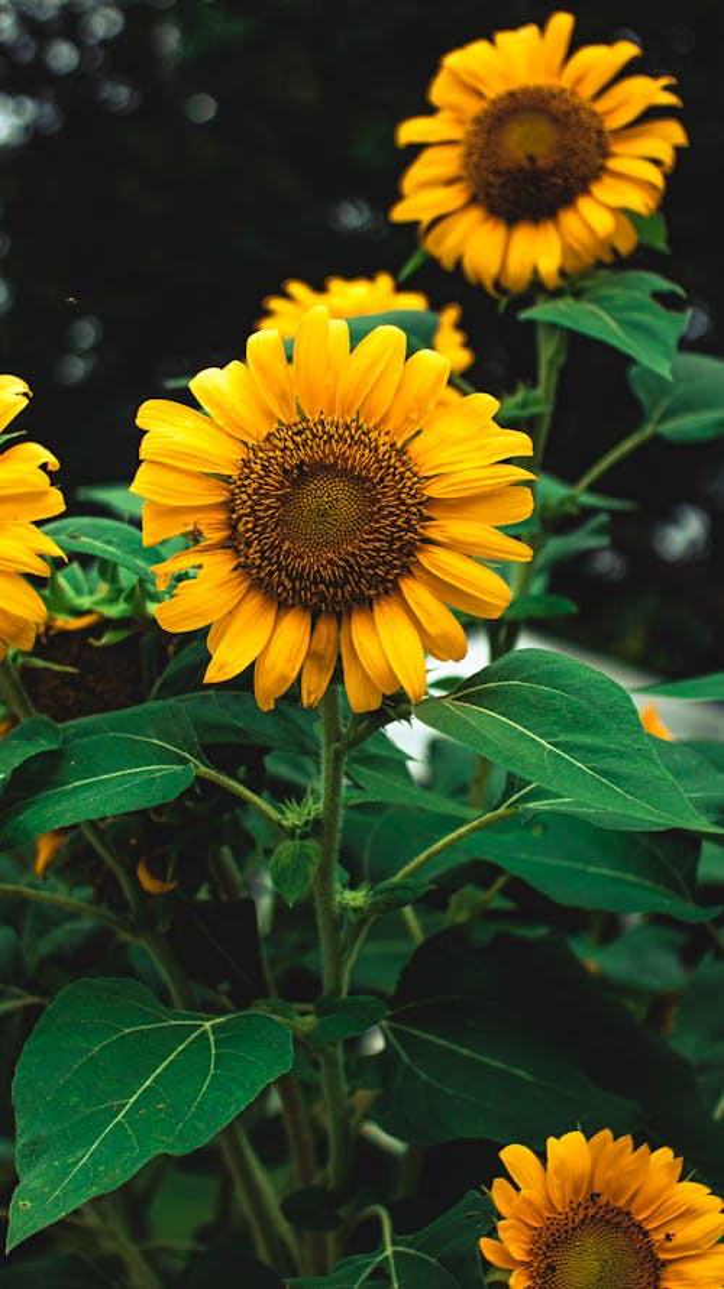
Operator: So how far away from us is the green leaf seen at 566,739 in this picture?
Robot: About 0.871 m
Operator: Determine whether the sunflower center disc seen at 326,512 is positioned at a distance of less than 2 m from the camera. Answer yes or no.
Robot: Yes
